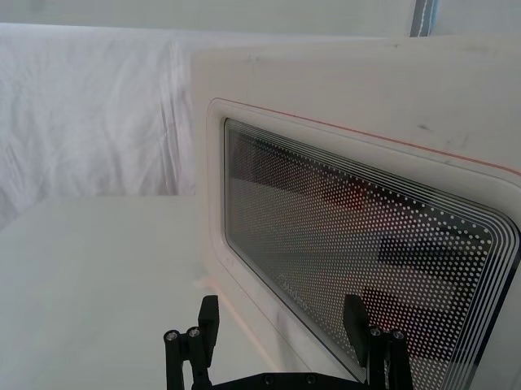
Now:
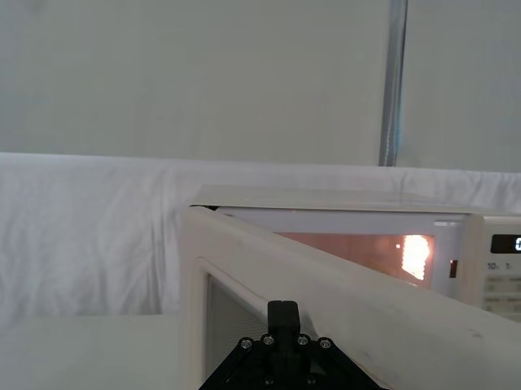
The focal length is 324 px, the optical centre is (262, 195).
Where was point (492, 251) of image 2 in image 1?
out of view
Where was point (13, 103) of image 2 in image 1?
out of view
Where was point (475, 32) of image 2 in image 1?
out of view
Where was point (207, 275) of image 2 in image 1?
[224, 119]
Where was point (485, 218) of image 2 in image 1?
out of view
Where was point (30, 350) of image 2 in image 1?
[56, 221]
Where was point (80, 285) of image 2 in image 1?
[96, 169]
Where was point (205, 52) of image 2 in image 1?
out of view
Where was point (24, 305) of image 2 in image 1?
[45, 188]
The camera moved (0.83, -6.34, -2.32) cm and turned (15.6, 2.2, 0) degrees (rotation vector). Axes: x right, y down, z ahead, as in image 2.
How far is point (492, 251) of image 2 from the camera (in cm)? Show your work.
Same point in image 1: out of view, so can't triangulate
Estimated depth: about 39.3 cm
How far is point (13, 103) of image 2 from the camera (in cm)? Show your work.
Same point in image 1: out of view, so can't triangulate
Estimated depth: about 84.6 cm
